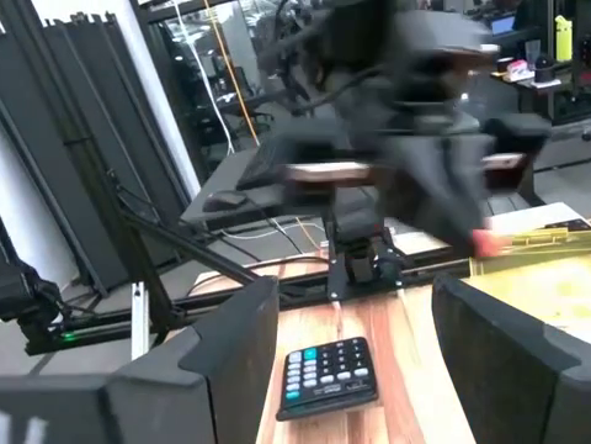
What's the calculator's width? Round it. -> 0.12 meters
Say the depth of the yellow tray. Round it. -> 0.56 meters
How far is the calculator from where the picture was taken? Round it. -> 0.50 meters
